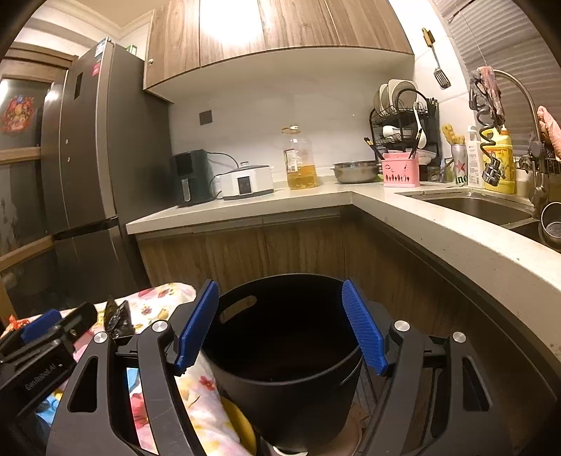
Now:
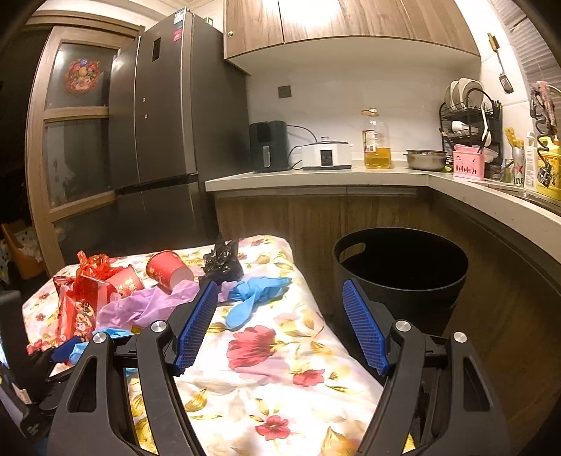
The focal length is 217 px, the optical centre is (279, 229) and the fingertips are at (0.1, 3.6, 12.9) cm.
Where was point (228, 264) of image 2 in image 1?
[118, 329]
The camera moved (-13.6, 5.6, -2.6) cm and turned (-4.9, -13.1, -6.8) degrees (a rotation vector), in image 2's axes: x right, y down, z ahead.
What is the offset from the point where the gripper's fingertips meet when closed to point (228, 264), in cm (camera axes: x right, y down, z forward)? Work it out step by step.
In image 1: (118, 329)
Lens distortion: too large to triangulate
Depth ≈ 36.1 cm
Right of the camera ≈ -8.6 cm
Down from the camera ≈ 6.0 cm
From the fingertips = (right, down, depth) - fingertips = (-8.6, 6.0, 36.1) - (0.1, 3.6, 12.9) = (-8.7, 2.4, 23.2) cm
Would closing now pinch that exact spot? no
